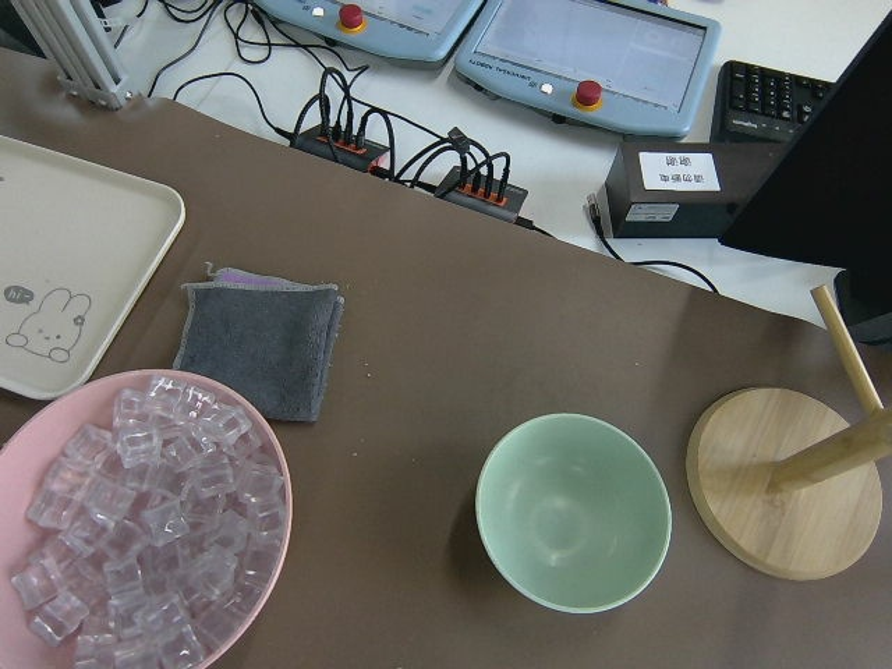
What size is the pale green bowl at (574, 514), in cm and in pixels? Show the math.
Physical size ~ 13.4 cm
Edges: (500, 440), (646, 586)
Size in the image = sqrt((646 - 500)**2 + (586 - 440)**2) = 206 px
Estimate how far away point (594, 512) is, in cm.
48.1
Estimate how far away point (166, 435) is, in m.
0.443
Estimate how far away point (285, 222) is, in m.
0.601
